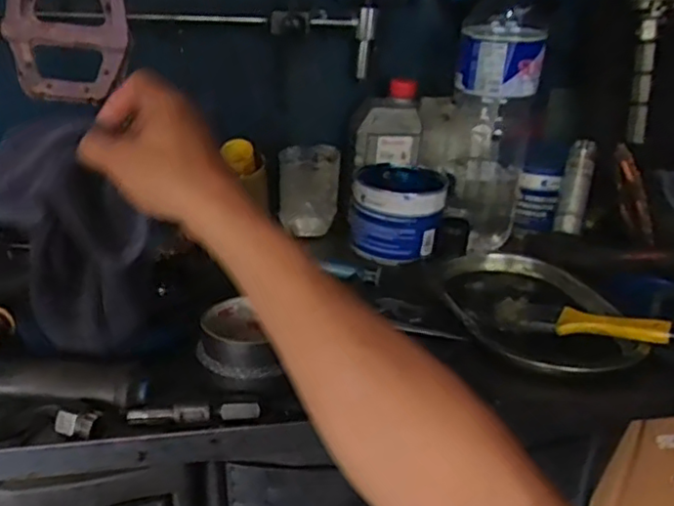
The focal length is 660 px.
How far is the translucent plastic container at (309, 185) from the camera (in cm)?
80.9
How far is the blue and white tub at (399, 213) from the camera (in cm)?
77.2
